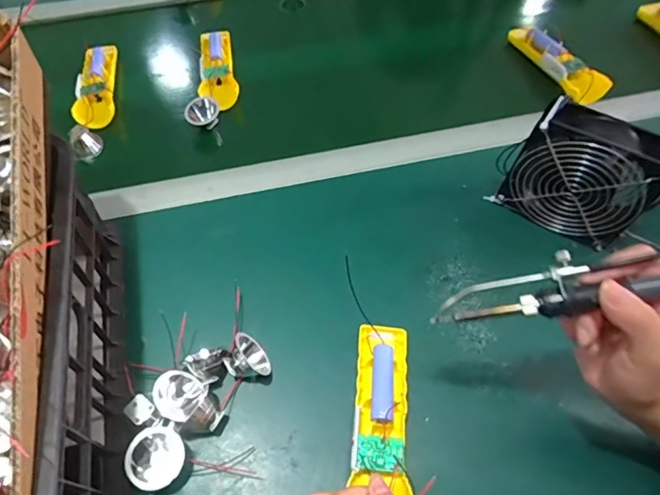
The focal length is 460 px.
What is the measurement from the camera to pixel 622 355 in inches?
12.23

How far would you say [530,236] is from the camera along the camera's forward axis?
51.4cm

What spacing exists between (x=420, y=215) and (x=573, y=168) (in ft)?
0.494

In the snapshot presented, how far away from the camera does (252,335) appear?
0.447 m

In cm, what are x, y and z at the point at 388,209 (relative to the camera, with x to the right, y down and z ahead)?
(6.5, -4.2, 52.6)

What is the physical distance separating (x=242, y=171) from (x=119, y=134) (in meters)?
0.191

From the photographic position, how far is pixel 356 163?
0.566 meters

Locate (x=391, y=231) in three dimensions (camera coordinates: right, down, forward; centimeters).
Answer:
(6.5, -1.7, 50.9)

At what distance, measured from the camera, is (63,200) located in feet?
1.122

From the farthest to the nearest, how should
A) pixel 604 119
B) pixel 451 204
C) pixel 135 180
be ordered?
pixel 135 180 → pixel 451 204 → pixel 604 119

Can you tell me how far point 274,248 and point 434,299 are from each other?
0.173 m

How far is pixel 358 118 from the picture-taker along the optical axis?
1.107 meters

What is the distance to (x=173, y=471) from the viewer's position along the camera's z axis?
0.344 m

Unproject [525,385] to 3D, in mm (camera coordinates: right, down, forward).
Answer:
(172, 123, 423)

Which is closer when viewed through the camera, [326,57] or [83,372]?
[83,372]

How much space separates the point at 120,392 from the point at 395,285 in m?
0.278

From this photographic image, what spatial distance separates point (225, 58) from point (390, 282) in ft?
1.313

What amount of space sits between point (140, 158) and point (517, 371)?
1.732 feet

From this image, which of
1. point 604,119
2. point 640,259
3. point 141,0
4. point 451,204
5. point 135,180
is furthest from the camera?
point 141,0

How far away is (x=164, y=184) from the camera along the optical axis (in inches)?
20.72

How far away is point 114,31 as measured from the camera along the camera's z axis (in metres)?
0.730

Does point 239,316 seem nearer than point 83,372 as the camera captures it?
No

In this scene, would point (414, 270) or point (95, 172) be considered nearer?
point (414, 270)
